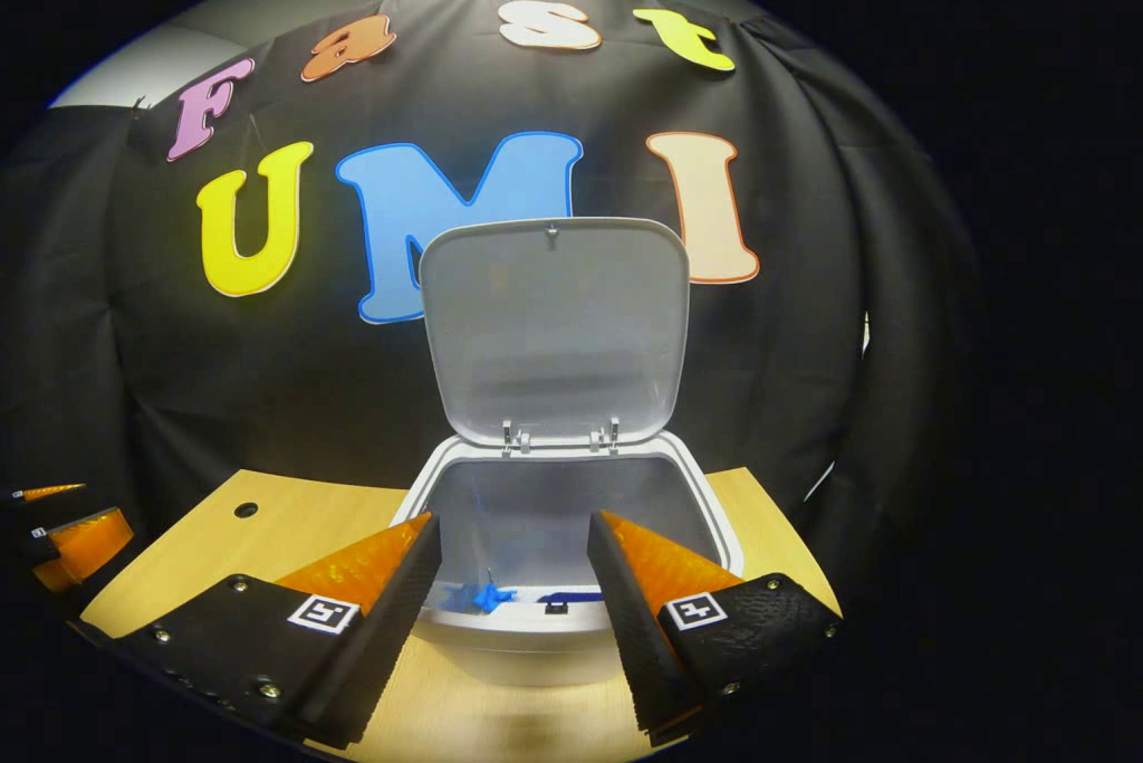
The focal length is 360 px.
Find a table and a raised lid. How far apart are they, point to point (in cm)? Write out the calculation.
Table: at (303, 517), depth ≈ 50.0 cm
Raised lid: at (553, 327), depth ≈ 25.7 cm
Difference across the image ≈ 53.2 cm
Depth difference = 50.0 - 25.7 = 24.3 cm
Total distance = sqrt(difference across the image^2 + depth difference^2) = sqrt(53.2^2 + 24.3^2) = 58.5 cm
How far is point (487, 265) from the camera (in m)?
0.231
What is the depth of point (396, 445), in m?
0.574
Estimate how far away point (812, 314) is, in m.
0.529
